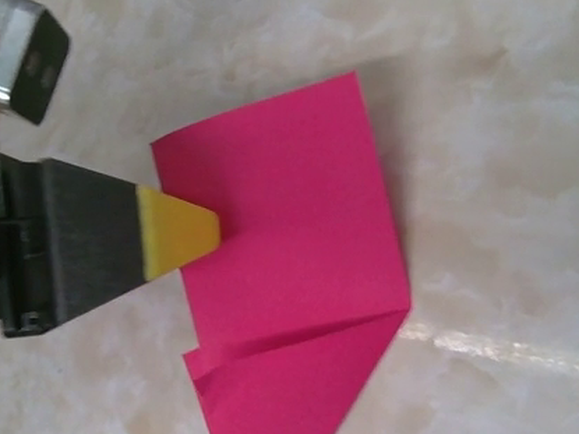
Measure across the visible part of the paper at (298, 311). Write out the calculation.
True span ~ 9.8 cm
Endpoints: (198, 336), (407, 285)
Span in the image = sqrt((407 - 198)**2 + (336 - 285)**2) = 215 px
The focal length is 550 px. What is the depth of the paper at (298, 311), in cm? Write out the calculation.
Distance from the camera = focal length * true span / span in the image = 550 * 9.8 / 215 = 25.1 cm
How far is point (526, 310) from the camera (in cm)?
19.1
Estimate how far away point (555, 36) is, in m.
0.199
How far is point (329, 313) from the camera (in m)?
0.232
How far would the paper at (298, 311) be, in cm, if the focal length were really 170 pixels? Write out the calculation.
Distance from the camera = focal length * true span / span in the image = 170 * 9.8 / 215 = 7.7 cm
